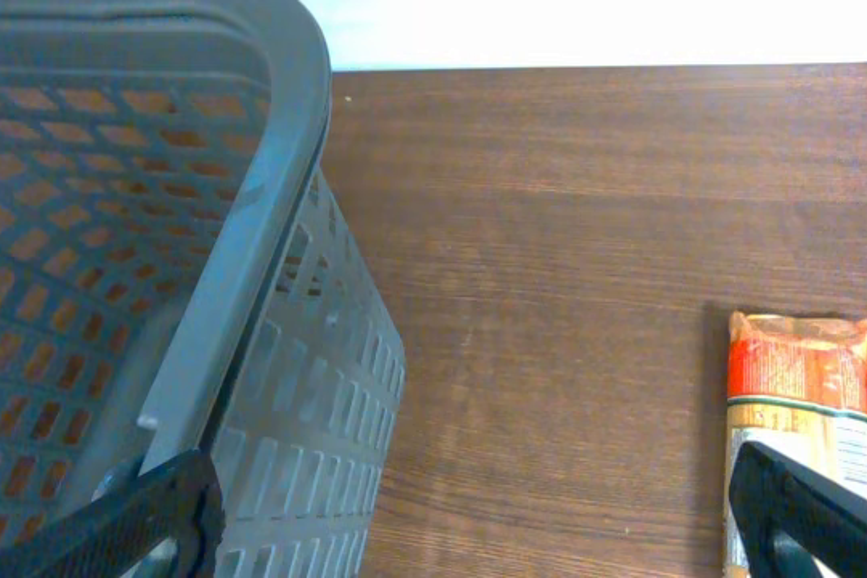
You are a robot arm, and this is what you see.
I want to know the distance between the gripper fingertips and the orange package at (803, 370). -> 32.0 cm
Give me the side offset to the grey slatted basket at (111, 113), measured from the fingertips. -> 17.8 cm to the left
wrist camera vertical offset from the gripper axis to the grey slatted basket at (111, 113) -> 3.9 cm up
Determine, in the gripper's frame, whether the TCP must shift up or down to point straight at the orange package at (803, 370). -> down
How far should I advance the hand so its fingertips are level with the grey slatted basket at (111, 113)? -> 19.1 cm
